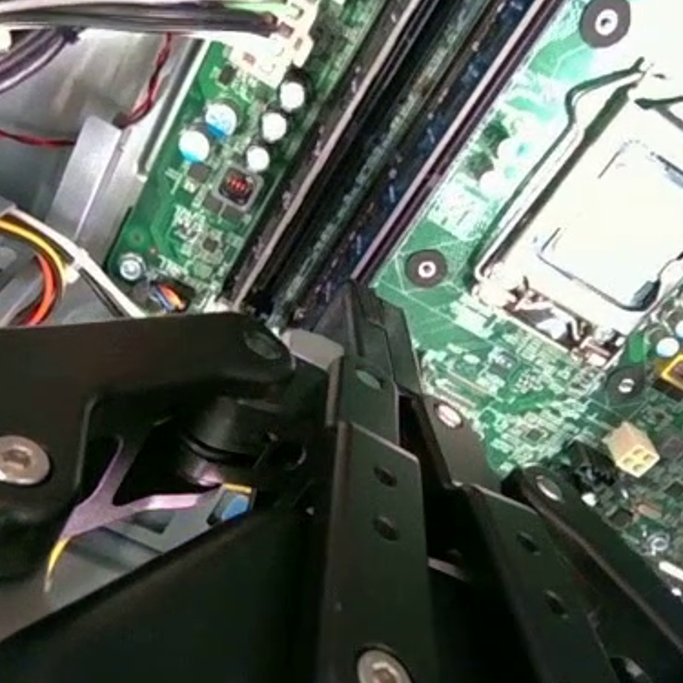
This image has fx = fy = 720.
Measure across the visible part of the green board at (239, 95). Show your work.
Actual span ≈ 3.3 cm
Endpoints: (197, 72), (310, 134)
Apparent span = √((310 - 197)² + (134 - 72)²) = 129 px
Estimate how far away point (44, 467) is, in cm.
7.5
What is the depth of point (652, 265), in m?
0.199
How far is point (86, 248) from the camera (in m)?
0.218
